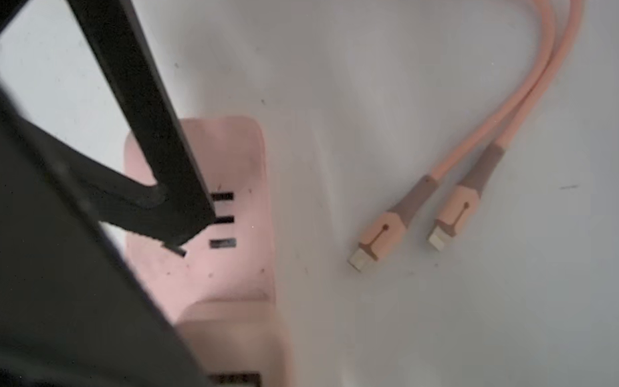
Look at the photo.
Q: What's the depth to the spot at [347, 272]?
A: Roughly 14.2cm from the viewpoint.
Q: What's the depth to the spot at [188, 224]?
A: Roughly 10.1cm from the viewpoint.
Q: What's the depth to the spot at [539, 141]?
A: Roughly 14.9cm from the viewpoint.
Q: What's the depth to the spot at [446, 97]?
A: Roughly 14.9cm from the viewpoint.
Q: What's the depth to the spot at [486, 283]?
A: Roughly 14.4cm from the viewpoint.
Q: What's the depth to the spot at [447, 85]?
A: Roughly 14.9cm from the viewpoint.
